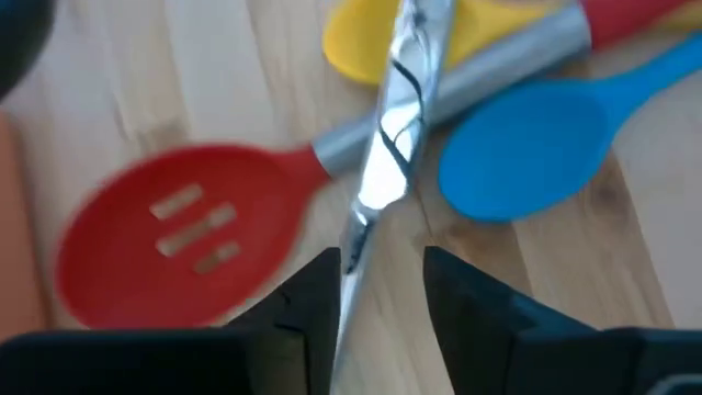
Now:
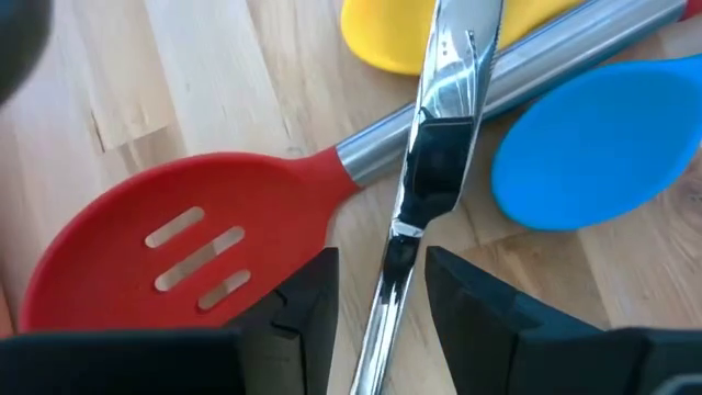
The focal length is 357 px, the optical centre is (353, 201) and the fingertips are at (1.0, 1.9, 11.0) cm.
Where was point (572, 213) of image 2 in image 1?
[505, 203]
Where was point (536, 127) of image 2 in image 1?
[476, 132]
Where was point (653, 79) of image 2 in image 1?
[569, 97]
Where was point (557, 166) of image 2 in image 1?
[492, 165]
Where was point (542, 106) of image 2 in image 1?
[480, 115]
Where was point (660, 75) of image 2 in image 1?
[575, 94]
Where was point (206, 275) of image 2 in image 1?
[202, 246]
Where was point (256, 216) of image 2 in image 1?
[245, 198]
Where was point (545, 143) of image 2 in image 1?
[483, 145]
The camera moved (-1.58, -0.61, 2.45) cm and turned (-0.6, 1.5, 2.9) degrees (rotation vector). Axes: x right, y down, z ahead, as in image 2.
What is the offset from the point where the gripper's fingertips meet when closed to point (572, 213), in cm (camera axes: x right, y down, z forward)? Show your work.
Same point in image 1: (505, 203)
Lens distortion: small
Corrected for the turn = (505, 203) rotated by (0.6, -1.5, -2.9) degrees = (494, 192)
Disparity in x = 494 - 572 = -78 px
Pixels from centre = 494 - 353 = 141 px
Depth = (focal length * move right - pixels from centre * move ahead) / disparity = (357 * (-1.58) - 141 * 2.45) / (-78) = (-564.06 - 345.45) / (-78) = -909.51 / (-78) = 11.7 cm
Right of the camera = (x - centre x) * depth / focal length = (572 - 353) * 11.7 / 357 = 7.2 cm
Down from the camera = (y - centre y) * depth / focal length = (213 - 201) * 11.7 / 357 = 0.4 cm
From the fingertips = (right, down, depth) - fingertips = (7.2, 0.4, 11.7) - (1.0, 1.9, 11.0) = (6.2, -1.5, 0.7) cm
Between the fingers? no
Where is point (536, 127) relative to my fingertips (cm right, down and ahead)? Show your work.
Same point in image 1: (476, 132)
Lens distortion: small
Corrected for the turn = (476, 132) rotated by (0.6, -1.5, -2.9) degrees = (462, 123)
Disparity in x = 462 - 536 = -74 px
Pixels from centre = 462 - 353 = 109 px
Depth = (focal length * move right - pixels from centre * move ahead) / disparity = (357 * (-1.58) - 109 * 2.45) / (-74) = (-564.06 - 267.05) / (-74) = -831.11 / (-74) = 11.2 cm
Right of the camera = (x - centre x) * depth / focal length = (536 - 353) * 11.2 / 357 = 5.7 cm
Down from the camera = (y - centre y) * depth / focal length = (127 - 201) * 11.2 / 357 = -2.3 cm
From the fingertips = (right, down, depth) - fingertips = (5.7, -2.3, 11.2) - (1.0, 1.9, 11.0) = (4.7, -4.2, 0.2) cm
Between the fingers? no
